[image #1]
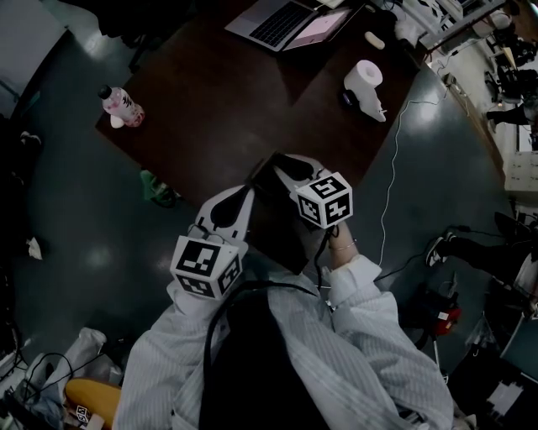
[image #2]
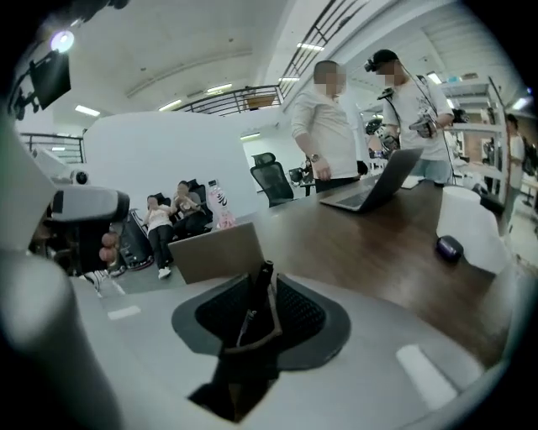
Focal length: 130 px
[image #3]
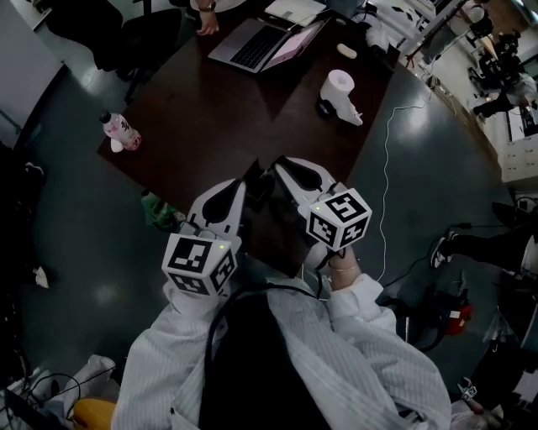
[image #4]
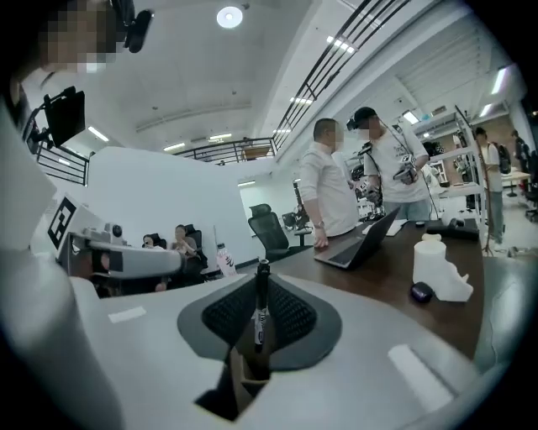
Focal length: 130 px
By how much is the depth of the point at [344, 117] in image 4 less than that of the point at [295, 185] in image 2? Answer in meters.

2.41m

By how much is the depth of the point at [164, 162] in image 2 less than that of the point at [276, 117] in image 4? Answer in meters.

2.64m

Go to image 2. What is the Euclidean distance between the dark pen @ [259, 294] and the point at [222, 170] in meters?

roughly 2.48m

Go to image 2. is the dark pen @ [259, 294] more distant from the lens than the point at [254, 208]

no

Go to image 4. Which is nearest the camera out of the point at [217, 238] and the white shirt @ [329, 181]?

the white shirt @ [329, 181]

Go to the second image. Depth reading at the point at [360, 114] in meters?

roughly 1.48m

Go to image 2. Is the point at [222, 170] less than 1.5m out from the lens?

no

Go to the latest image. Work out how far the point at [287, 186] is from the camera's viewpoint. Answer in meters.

roughly 5.10m

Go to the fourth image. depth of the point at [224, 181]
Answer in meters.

roughly 2.51m

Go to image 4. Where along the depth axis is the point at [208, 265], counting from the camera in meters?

roughly 2.24m

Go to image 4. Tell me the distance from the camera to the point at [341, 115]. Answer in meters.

roughly 1.79m

